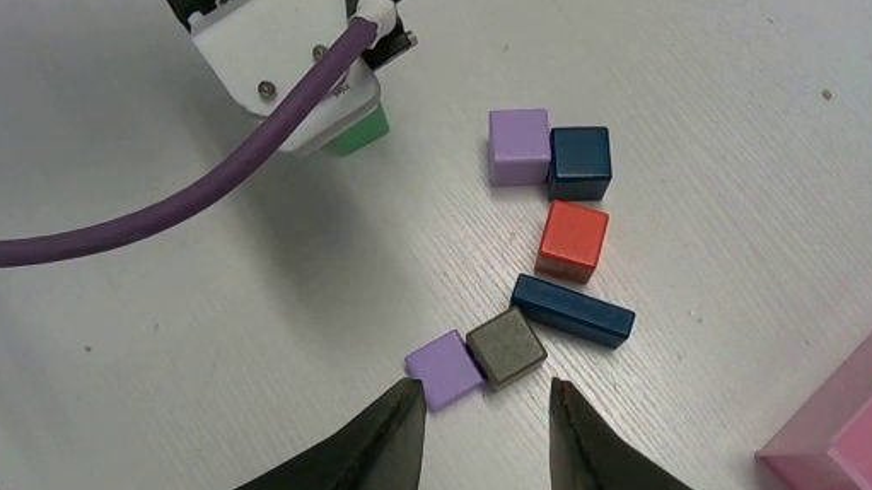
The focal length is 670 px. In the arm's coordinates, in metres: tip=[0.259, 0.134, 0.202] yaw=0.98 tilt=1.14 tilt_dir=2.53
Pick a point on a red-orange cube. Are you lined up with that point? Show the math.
Red-orange cube: at (572, 243)
Spot straight below the gripper: (481, 449)
Error right in the picture: about 0.042 m
Error up in the picture: about 0.098 m
Picture right, in the arm's axes = (cos(yaw), sin(yaw)) = (cos(0.98), sin(0.98)) = (0.557, 0.830)
Picture up, in the arm's axes = (-sin(yaw), cos(yaw)) = (-0.830, 0.557)
Move = error right * picture right + error up * picture up = 0.042 * (0.557, 0.830) + 0.098 * (-0.830, 0.557) = (-0.058, 0.089) m
Goal = tip + move = (0.259, 0.134) + (-0.058, 0.089) = (0.201, 0.223) m
Length of the move = sqrt((-0.058)^2 + 0.089^2) = 0.106 m
Lined up (within 0.02 m)? 0.106 >= 0.02, so no
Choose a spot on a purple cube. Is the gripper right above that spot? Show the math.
Purple cube: at (519, 137)
Spot straight below the gripper: (481, 449)
Error right in the picture: about 0.016 m
Error up in the picture: about 0.154 m
Picture right, in the arm's axes = (cos(yaw), sin(yaw)) = (cos(0.98), sin(0.98)) = (0.557, 0.830)
Picture up, in the arm's axes = (-sin(yaw), cos(yaw)) = (-0.830, 0.557)
Move = error right * picture right + error up * picture up = 0.016 * (0.557, 0.830) + 0.154 * (-0.830, 0.557) = (-0.119, 0.099) m
Goal = tip + move = (0.259, 0.134) + (-0.119, 0.099) = (0.140, 0.233) m
Length of the move = sqrt((-0.119)^2 + 0.099^2) = 0.155 m
Lined up (within 0.02 m)? 0.155 >= 0.02, so no
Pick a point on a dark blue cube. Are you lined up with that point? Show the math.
Dark blue cube: at (579, 176)
Spot straight below the gripper: (481, 449)
Error right in the picture: about 0.046 m
Error up in the picture: about 0.134 m
Picture right, in the arm's axes = (cos(yaw), sin(yaw)) = (cos(0.98), sin(0.98)) = (0.557, 0.830)
Picture up, in the arm's axes = (-sin(yaw), cos(yaw)) = (-0.830, 0.557)
Move = error right * picture right + error up * picture up = 0.046 * (0.557, 0.830) + 0.134 * (-0.830, 0.557) = (-0.086, 0.113) m
Goal = tip + move = (0.259, 0.134) + (-0.086, 0.113) = (0.173, 0.247) m
Length of the move = sqrt((-0.086)^2 + 0.113^2) = 0.142 m
Lined up (within 0.02 m)? 0.142 >= 0.02, so no
